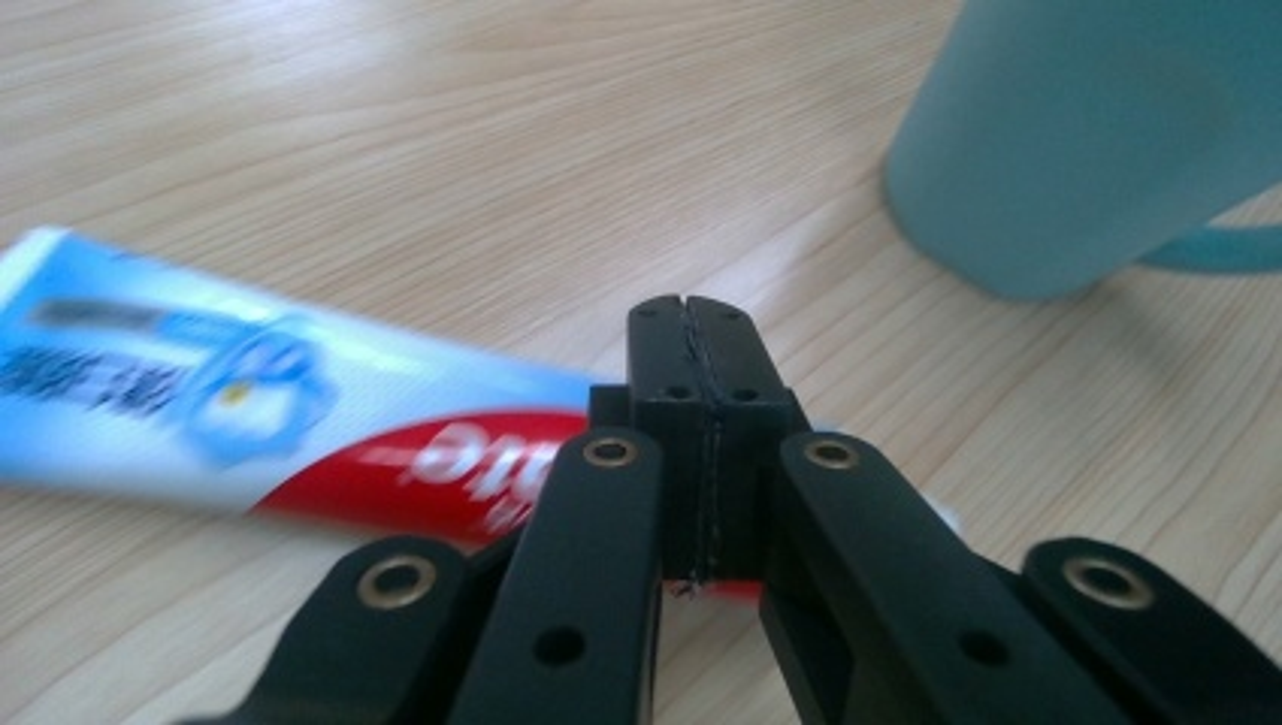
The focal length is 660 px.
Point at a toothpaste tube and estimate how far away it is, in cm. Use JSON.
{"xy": [198, 391], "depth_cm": 12.5}
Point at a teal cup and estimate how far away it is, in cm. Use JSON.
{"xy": [1086, 137], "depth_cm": 13.9}
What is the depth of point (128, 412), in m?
0.123
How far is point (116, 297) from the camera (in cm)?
13.7
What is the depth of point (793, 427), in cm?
9.1
